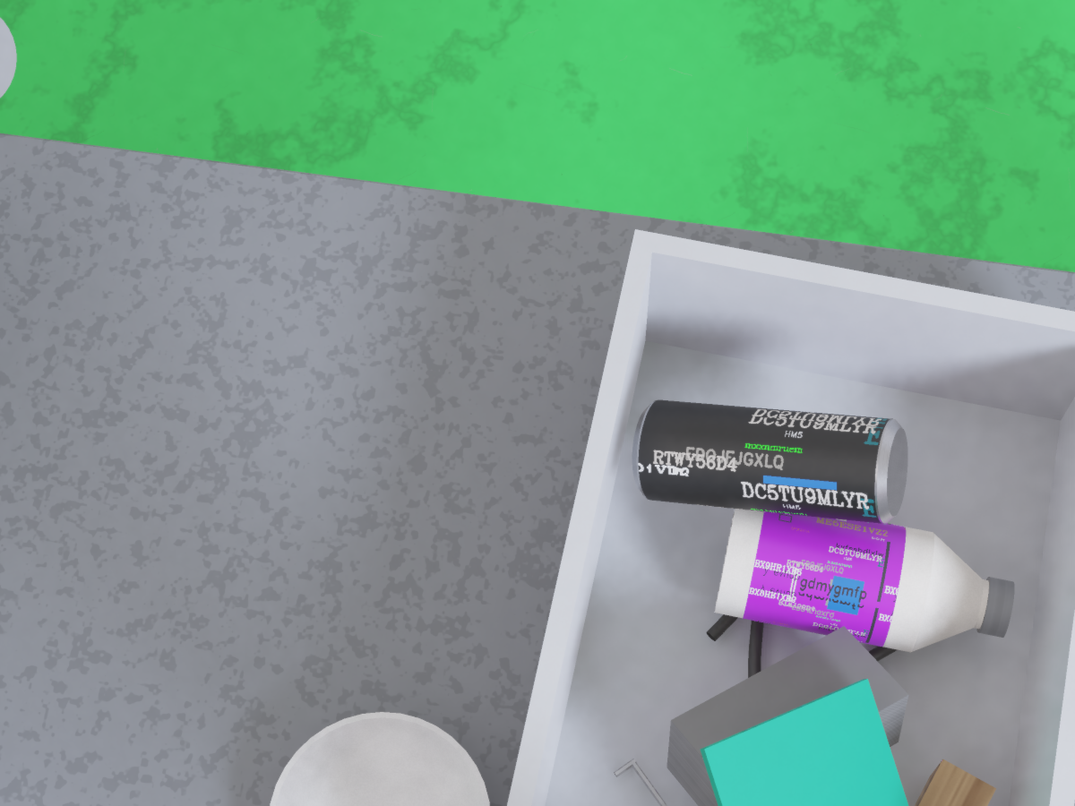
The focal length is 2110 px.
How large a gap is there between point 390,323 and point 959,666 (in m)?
0.37

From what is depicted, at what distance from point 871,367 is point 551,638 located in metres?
0.27

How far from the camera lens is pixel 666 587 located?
115.2cm

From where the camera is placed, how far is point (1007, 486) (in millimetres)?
1170

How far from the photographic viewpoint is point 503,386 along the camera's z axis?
3.938 feet

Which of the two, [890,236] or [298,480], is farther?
[890,236]

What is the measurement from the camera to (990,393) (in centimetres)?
117.0

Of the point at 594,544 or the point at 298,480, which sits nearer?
the point at 594,544

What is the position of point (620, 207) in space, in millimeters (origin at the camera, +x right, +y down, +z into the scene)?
(83, -197, 2121)

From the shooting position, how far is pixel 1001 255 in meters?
2.09

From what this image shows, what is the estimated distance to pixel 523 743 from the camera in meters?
1.00

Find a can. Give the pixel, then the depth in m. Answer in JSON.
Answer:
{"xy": [771, 460], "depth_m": 1.058}

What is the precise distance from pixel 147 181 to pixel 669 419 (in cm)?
37.1

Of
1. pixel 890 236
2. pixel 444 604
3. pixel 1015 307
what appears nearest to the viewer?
pixel 1015 307

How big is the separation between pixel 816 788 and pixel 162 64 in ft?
4.55

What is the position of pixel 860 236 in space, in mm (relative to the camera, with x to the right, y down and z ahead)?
(322, -166, 2104)

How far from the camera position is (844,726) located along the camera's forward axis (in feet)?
3.40

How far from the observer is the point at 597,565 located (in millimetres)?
1157
